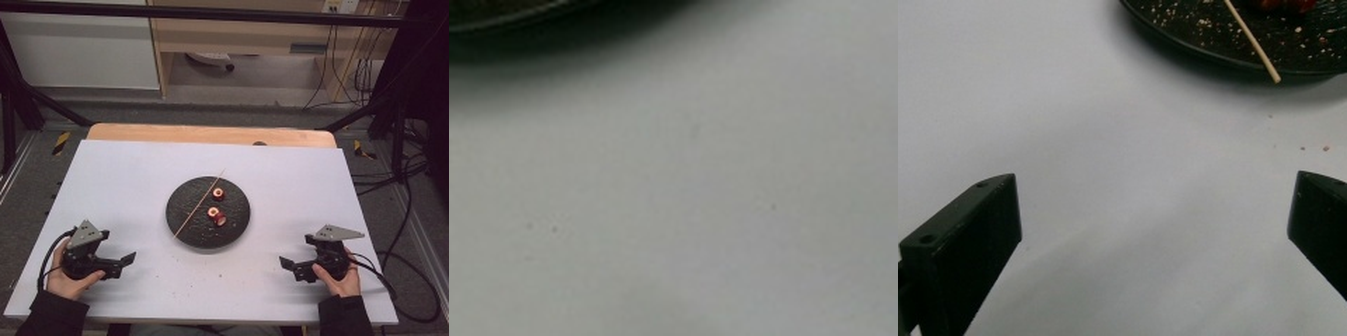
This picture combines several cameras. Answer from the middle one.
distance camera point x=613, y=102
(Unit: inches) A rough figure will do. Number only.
7
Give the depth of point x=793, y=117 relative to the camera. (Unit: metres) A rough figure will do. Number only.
0.17
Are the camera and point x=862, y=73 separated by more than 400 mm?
nope
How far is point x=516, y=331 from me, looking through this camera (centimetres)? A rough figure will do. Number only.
15
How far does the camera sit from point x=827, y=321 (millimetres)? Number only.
130
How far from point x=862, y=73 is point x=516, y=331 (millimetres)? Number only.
104
